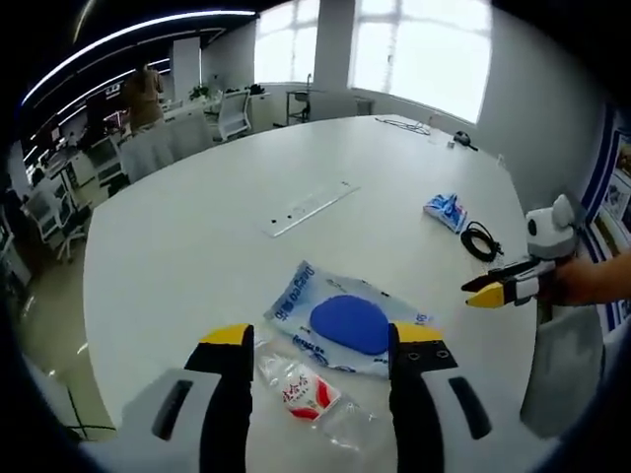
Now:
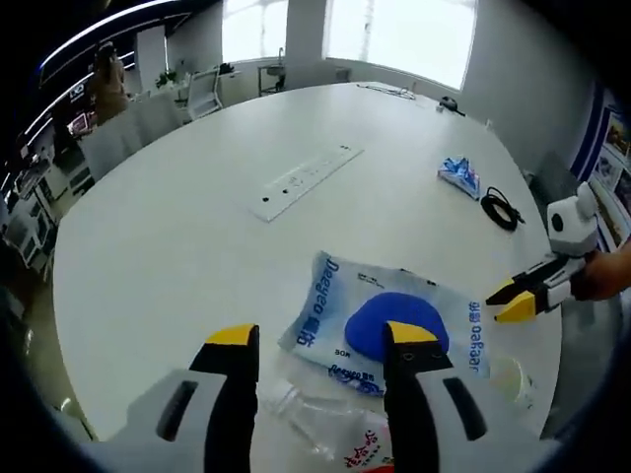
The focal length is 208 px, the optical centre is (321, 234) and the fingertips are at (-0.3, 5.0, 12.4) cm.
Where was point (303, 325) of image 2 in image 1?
[282, 305]
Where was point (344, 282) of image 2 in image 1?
[316, 283]
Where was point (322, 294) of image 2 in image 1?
[298, 288]
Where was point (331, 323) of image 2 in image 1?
[301, 308]
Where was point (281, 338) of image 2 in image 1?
[265, 312]
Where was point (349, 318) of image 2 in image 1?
[314, 308]
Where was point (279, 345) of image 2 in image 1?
[263, 316]
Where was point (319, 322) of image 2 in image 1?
[293, 306]
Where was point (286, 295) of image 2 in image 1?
[275, 286]
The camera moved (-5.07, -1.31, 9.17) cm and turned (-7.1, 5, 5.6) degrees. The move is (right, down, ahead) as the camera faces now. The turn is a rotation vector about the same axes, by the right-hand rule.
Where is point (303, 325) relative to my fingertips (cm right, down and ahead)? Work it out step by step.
In image 1: (282, 305)
Lens distortion: small
With the camera's turn undone = (282, 305) rotated by (7.1, -5, -5.6) degrees = (270, 283)
Disparity in y = 283 - 325 = -42 px
Pixels from centre = 283 - 234 = 49 px
Depth = (focal length * move down - pixels from centre * move ahead) / disparity = (208 * (-1.31) - 49 * 9.17) / (-42) = (-272.48 - 449.33) / (-42) = -721.81 / (-42) = 17.2 cm
Right of the camera ≈ -1.6 cm
Down from the camera ≈ 8.1 cm
Offset = (right, down, depth) - fingertips = (-1.6, 8.1, 17.2) - (-0.3, 5.0, 12.4) = (-1.3, 3.1, 4.8) cm
If I closed now, would that point be between the fingertips? no
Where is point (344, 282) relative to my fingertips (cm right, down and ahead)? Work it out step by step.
In image 1: (316, 283)
Lens distortion: small
With the camera's turn undone = (316, 283) rotated by (7.1, -5, -5.6) degrees = (302, 258)
Disparity in x = 302 - 344 = -42 px
Pixels from centre = 302 - 321 = -19 px
Depth = (focal length * move right - pixels from centre * move ahead) / disparity = (208 * (-5.07) - (-19) * 9.17) / (-42) = (-1054.56 - (-174.23)) / (-42) = -880.33 / (-42) = 21.0 cm
Right of the camera = (x - centre x) * depth / focal length = (344 - 321) * 21.0 / 208 = 2.3 cm
Down from the camera = (y - centre y) * depth / focal length = (282 - 234) * 21.0 / 208 = 4.8 cm
Offset = (right, down, depth) - fingertips = (2.3, 4.8, 21.0) - (-0.3, 5.0, 12.4) = (2.6, -0.2, 8.6) cm
If I closed now, would that point be between the fingertips? no
